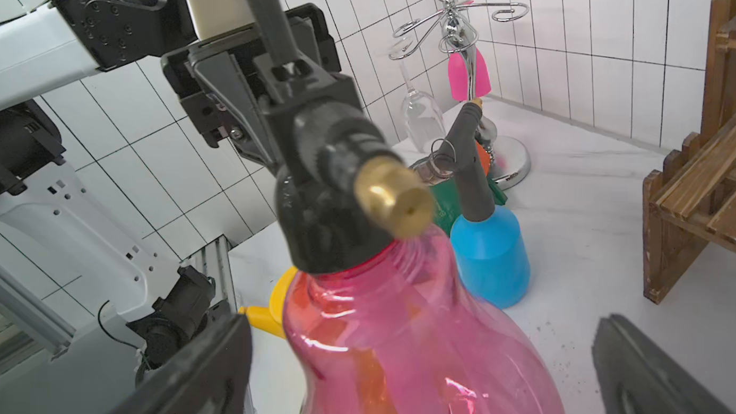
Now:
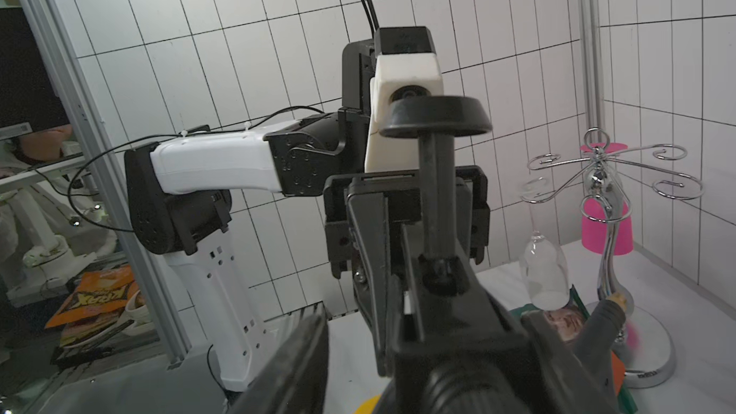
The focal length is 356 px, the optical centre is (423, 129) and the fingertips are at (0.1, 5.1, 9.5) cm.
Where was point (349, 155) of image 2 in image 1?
[173, 17]
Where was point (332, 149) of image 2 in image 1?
[149, 4]
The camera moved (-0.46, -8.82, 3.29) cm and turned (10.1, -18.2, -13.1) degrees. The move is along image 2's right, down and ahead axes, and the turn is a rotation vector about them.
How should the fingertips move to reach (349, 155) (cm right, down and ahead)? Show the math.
Same point in image 1: (173, 17)
Lens distortion: small, but non-square pixels can throw off triangulation
Depth ≈ 31.8 cm
Right of the camera = (x − centre x) × depth / focal length = (349 − 423) × 31.8 / 356 = -6.6 cm
Down from the camera = (y − centre y) × depth / focal length = (155 − 129) × 31.8 / 356 = 2.3 cm
Offset = (right, down, depth) − fingertips = (-6.6, 2.3, 31.8) − (0.1, 5.1, 9.5) = (-6.7, -2.8, 22.3) cm
Between the fingers? no
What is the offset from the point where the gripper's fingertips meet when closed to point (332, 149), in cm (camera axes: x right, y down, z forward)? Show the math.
Same point in image 1: (149, 4)
Lens distortion: small, but non-square pixels can throw off triangulation
Depth ≈ 33.2 cm
Right of the camera ≈ -8.4 cm
Down from the camera ≈ 1.7 cm
Offset = (right, down, depth) − fingertips = (-8.4, 1.7, 33.2) − (0.1, 5.1, 9.5) = (-8.5, -3.4, 23.7) cm
Between the fingers? no
